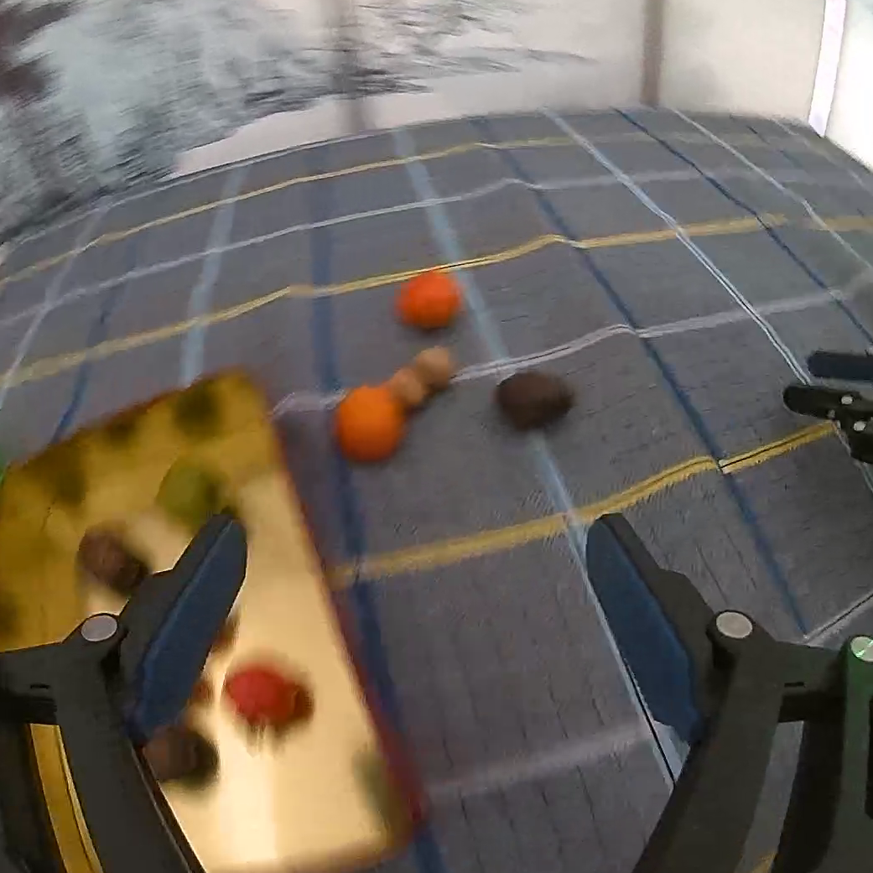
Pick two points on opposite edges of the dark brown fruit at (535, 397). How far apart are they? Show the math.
Actual size ≈ 3.9 cm
Opposite edges: (501, 417), (566, 381)
Size in the image = √((566 - 501)² + (417 - 381)²) = 74 px
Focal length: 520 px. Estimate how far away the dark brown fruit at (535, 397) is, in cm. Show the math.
Depth = focal length × actual size / size in the image = 520 × 3.9 / 74 = 27.4 cm
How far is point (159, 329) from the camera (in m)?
0.37
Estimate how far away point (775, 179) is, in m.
0.47
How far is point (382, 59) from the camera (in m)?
0.65
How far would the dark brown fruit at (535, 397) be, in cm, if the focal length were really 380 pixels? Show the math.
Depth = focal length × actual size / size in the image = 380 × 3.9 / 74 = 20.0 cm
